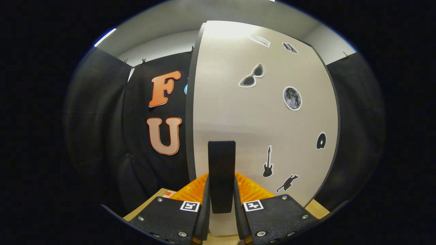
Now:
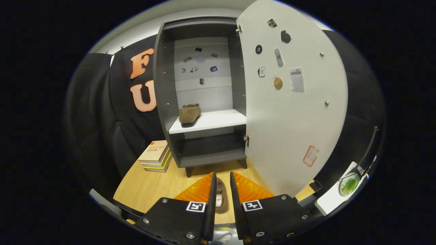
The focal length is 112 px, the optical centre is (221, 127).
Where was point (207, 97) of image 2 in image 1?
hidden
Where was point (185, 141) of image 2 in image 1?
hidden
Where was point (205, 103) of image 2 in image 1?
hidden
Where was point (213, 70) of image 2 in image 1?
hidden
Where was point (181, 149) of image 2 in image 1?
hidden
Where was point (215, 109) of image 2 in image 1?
hidden
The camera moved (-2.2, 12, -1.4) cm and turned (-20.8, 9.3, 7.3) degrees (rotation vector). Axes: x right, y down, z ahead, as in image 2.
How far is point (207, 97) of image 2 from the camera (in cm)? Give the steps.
Same point in image 1: hidden, so can't triangulate
Estimated depth: about 65.6 cm
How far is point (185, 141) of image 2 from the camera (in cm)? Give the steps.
Same point in image 1: hidden, so can't triangulate
Estimated depth: about 65.2 cm
